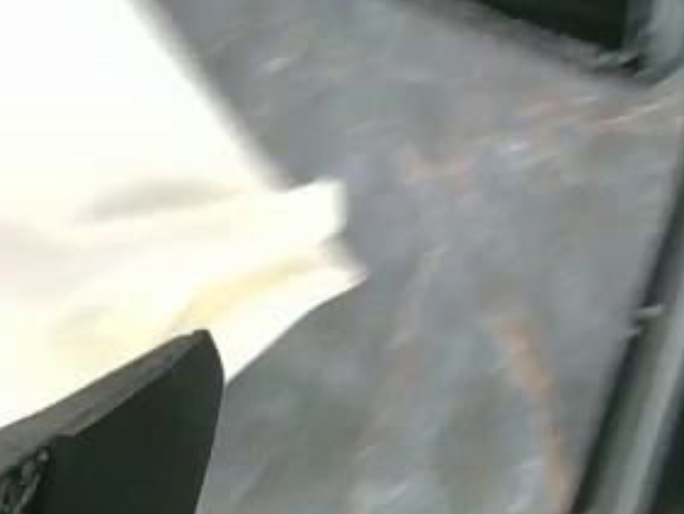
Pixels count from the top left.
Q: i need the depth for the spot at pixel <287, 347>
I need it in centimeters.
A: Maybe 30.8 centimeters.
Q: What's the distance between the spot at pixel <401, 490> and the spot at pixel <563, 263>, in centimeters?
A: They're about 11.5 centimeters apart.
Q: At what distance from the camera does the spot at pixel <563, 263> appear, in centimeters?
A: The spot at pixel <563, 263> sits about 36.7 centimeters away.
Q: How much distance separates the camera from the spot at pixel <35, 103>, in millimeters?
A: 299 millimeters.
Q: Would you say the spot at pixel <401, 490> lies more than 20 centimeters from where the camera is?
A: yes
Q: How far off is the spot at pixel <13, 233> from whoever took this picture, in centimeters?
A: The spot at pixel <13, 233> sits about 28.4 centimeters away.
